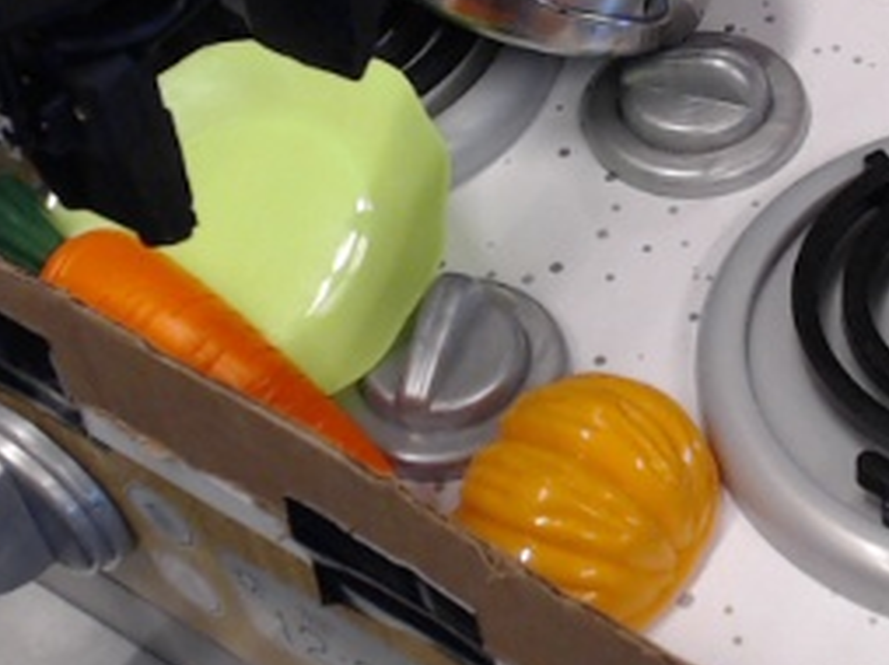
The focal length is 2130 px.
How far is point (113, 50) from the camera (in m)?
0.361
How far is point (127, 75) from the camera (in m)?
0.363
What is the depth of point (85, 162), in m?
0.393
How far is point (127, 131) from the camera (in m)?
0.368
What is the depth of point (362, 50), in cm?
42.6
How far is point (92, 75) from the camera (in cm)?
35.7
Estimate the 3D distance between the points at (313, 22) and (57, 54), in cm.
7.7
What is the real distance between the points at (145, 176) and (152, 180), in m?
0.002
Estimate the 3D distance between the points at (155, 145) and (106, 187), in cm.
2.5
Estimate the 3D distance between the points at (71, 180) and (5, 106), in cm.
4.0
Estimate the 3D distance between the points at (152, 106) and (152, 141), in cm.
0.7
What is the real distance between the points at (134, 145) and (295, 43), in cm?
7.1
